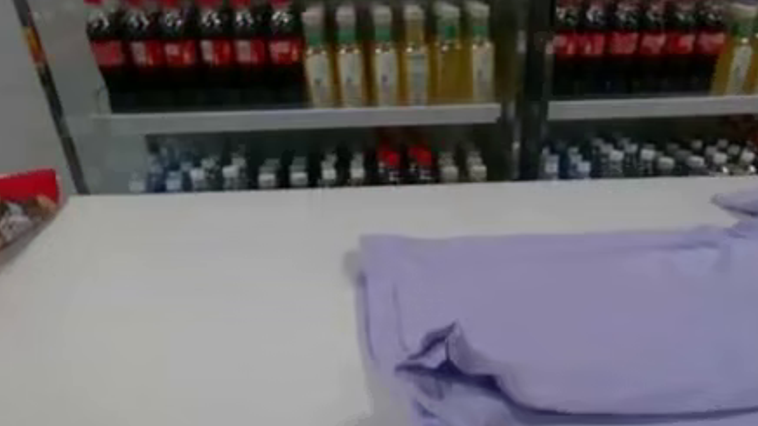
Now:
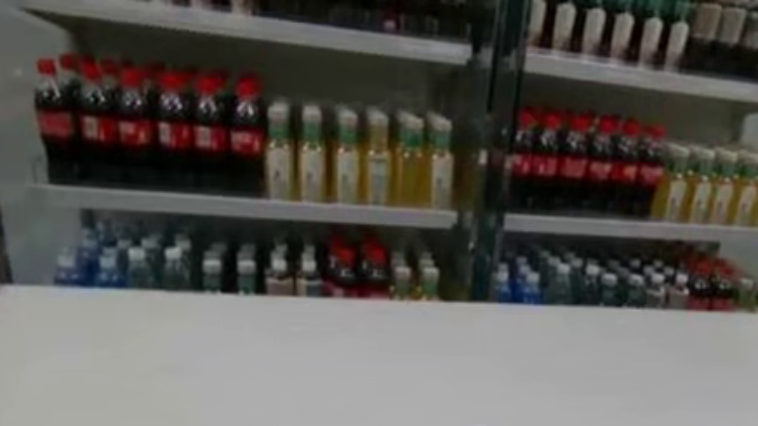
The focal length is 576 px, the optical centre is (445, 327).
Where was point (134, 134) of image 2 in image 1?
[179, 55]
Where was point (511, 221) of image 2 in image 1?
[557, 109]
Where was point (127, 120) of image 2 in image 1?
[171, 42]
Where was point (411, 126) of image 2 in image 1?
[447, 16]
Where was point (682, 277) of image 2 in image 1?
[748, 155]
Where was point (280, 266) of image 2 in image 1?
[331, 176]
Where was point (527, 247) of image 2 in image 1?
[581, 137]
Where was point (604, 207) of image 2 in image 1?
[659, 85]
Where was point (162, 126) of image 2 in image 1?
[204, 44]
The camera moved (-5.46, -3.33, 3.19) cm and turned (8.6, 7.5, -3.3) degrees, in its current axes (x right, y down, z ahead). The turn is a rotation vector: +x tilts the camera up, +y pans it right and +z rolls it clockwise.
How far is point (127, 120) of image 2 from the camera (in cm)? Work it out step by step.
Same point in image 1: (171, 42)
Lens distortion: small
With the camera's turn undone = (171, 42) rotated by (-8.6, -7.5, 3.3) degrees = (109, 110)
Shift in x = 109 - 127 = -18 px
Pixels from centre = 109 - 445 = -336 px
Depth = (focal length * move right - pixels from centre * move ahead) / shift = (576 * (-5.46) - (-336) * 3.19) / (-18) = (-3144.96 - (-1071.84)) / (-18) = -2073.12 / (-18) = 115.2 cm
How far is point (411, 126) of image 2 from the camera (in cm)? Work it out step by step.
Same point in image 1: (447, 16)
Lens distortion: small
With the camera's turn undone = (447, 16) rotated by (-8.6, -7.5, 3.3) degrees = (388, 117)
Shift in x = 388 - 411 = -23 px
Pixels from centre = 388 - 445 = -57 px
Depth = (focal length * move right - pixels from centre * move ahead) / shift = (576 * (-5.46) - (-57) * 3.19) / (-23) = (-3144.96 - (-181.83)) / (-23) = -2963.13 / (-23) = 128.8 cm
